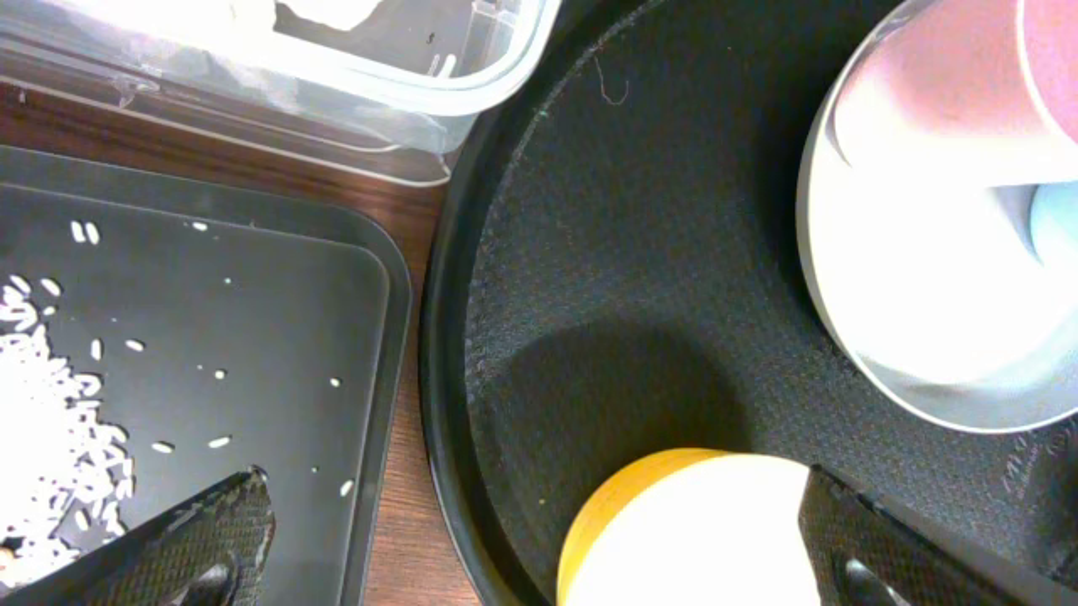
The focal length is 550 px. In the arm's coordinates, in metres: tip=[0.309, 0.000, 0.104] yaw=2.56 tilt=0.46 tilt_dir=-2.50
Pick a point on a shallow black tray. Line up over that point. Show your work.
Shallow black tray: at (300, 325)
Spot straight below the gripper: (487, 385)
Gap right in the picture ≈ -0.066 m
Gap up in the picture ≈ 0.022 m
Picture right, in the arm's axes = (cos(yaw), sin(yaw)) = (cos(2.56), sin(2.56)) = (-0.836, 0.549)
Picture up, in the arm's axes = (-sin(yaw), cos(yaw)) = (-0.549, -0.836)
Move = gap right × picture right + gap up × picture up = -0.066 × (-0.836, 0.549) + 0.022 × (-0.549, -0.836) = (0.043, -0.055) m
New position = tip + move = (0.309, 0.000) + (0.043, -0.055) = (0.352, -0.055) m
Distance to move = √(0.043² + (-0.055)²) = 0.070 m
Lined up before the move (within 0.02 m)? 0.070 ≥ 0.02, so no
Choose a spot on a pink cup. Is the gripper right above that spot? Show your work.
Pink cup: at (955, 110)
Spot straight below the gripper: (487, 385)
Gap right in the picture ≈ 0.135 m
Gap up in the picture ≈ 0.093 m
Picture right, in the arm's axes = (cos(yaw), sin(yaw)) = (cos(2.56), sin(2.56)) = (-0.836, 0.549)
Picture up, in the arm's axes = (-sin(yaw), cos(yaw)) = (-0.549, -0.836)
Move = gap right × picture right + gap up × picture up = 0.135 × (-0.836, 0.549) + 0.093 × (-0.549, -0.836) = (-0.164, -0.004) m
New position = tip + move = (0.309, 0.000) + (-0.164, -0.004) = (0.145, -0.004) m
Distance to move = √((-0.164)² + (-0.004)²) = 0.164 m
Lined up (within 0.02 m)? 0.164 ≥ 0.02, so no
